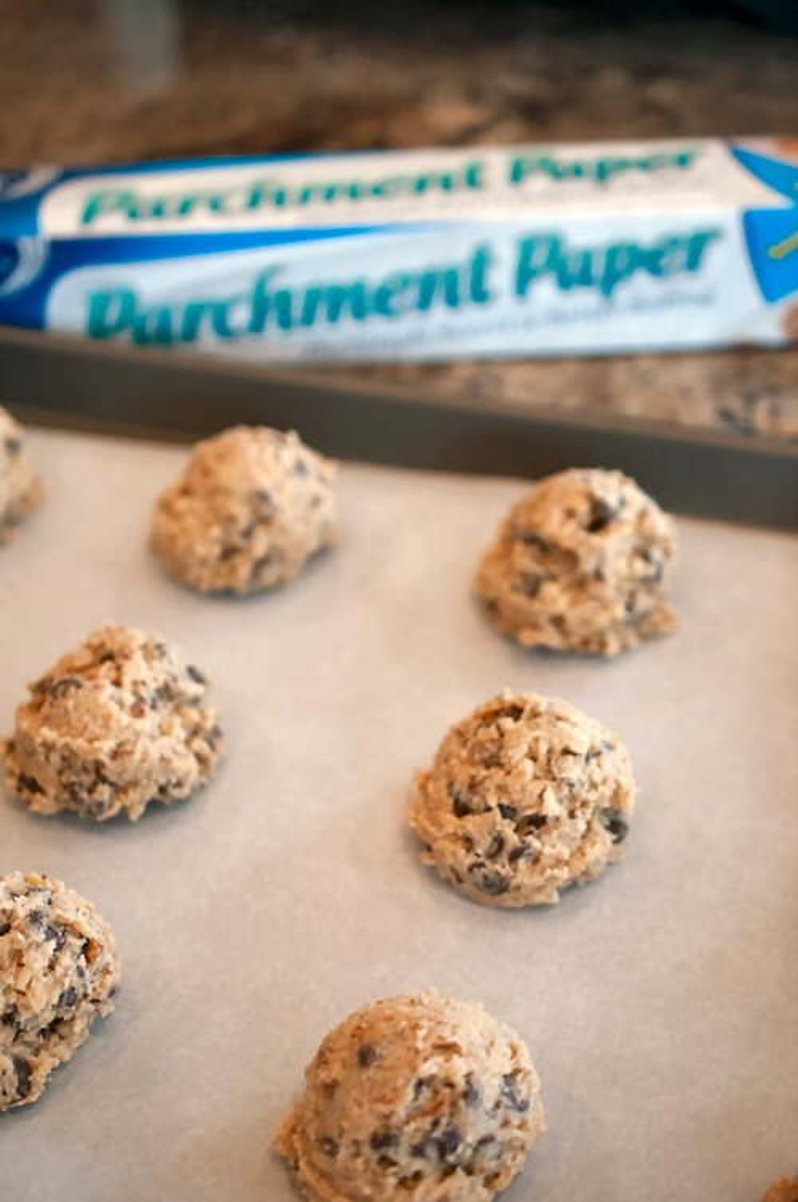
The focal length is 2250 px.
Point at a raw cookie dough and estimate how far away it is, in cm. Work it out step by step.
Pixel: (524, 802)
Opposite edges: (425, 861), (621, 743)
Span in pixels = sqrt((621 - 425)^2 + (861 - 743)^2) = 229 px
Real span: about 4.1 cm
Depth = focal length * real span / span in pixels = 2250 * 4.1 / 229 = 40.3 cm
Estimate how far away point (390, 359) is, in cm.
51.2
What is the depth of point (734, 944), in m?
0.39
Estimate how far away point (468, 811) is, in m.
0.41
